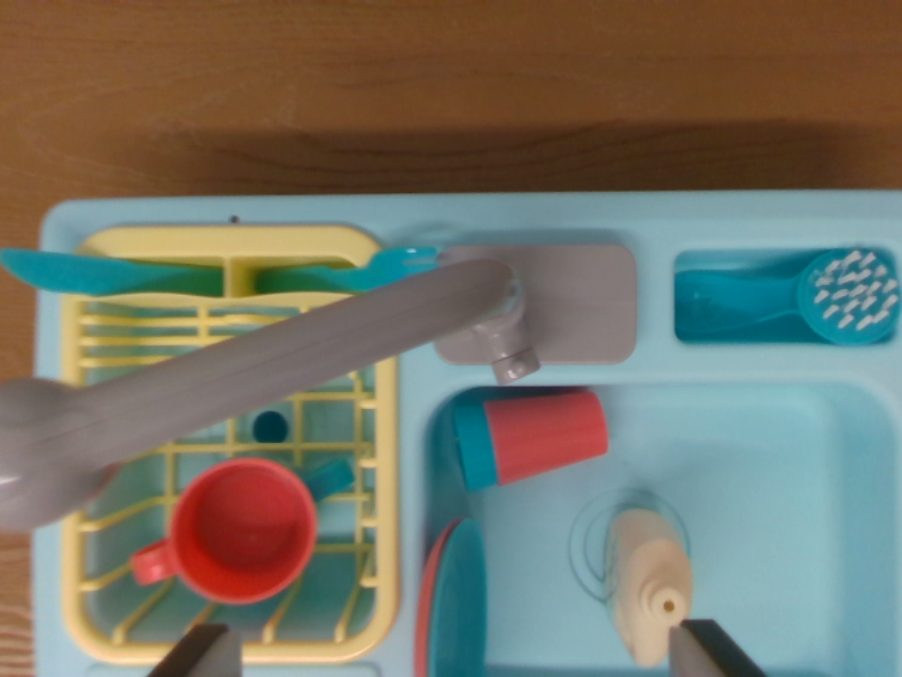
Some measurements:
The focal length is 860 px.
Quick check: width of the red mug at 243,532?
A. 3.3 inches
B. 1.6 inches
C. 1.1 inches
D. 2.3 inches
D
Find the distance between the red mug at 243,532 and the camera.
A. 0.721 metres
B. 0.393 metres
B
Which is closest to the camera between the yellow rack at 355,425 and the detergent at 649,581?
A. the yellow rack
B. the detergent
B
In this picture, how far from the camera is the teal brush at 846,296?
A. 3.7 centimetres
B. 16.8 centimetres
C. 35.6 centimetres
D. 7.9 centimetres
C
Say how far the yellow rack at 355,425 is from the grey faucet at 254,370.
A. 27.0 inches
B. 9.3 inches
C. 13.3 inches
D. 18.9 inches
B
